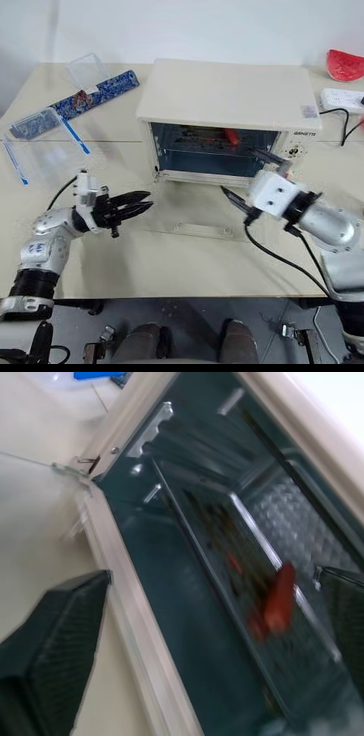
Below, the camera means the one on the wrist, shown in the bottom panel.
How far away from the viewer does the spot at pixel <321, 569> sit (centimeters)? Close to 10.0 centimeters.
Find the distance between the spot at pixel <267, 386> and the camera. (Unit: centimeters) Its depth is about 15.3 centimeters.
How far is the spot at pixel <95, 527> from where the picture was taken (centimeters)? Close to 25.0 centimeters.
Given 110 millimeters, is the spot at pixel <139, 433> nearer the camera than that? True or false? False.
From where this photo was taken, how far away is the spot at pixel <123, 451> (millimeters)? Roughly 263 millimeters from the viewpoint.
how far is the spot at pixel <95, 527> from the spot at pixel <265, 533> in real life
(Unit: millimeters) Estimated: 234 millimeters.
